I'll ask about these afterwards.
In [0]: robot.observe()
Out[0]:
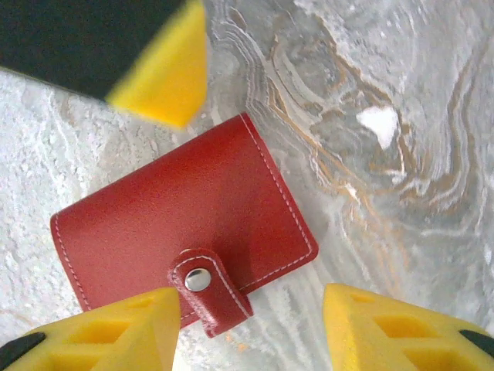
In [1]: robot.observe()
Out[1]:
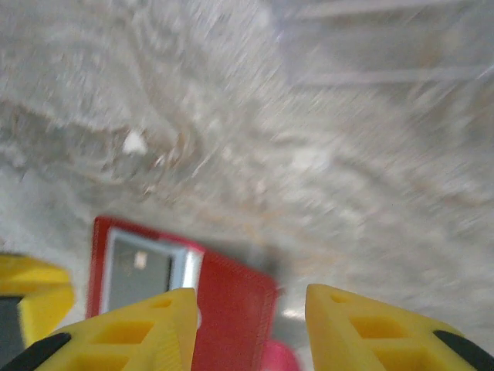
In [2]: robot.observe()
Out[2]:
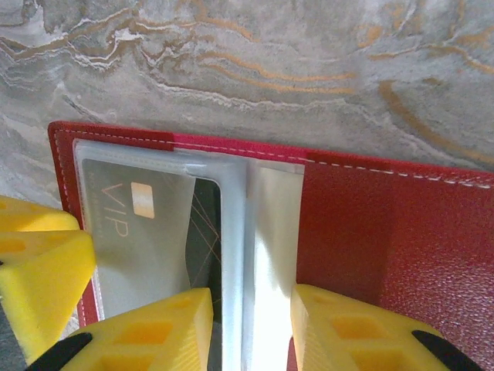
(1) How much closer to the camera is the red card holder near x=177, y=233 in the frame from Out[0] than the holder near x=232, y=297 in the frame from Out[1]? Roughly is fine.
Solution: 6 centimeters
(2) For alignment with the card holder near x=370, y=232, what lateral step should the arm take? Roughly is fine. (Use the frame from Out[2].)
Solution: 3 centimeters to the right
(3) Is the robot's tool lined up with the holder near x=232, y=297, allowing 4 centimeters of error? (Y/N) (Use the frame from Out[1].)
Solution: N
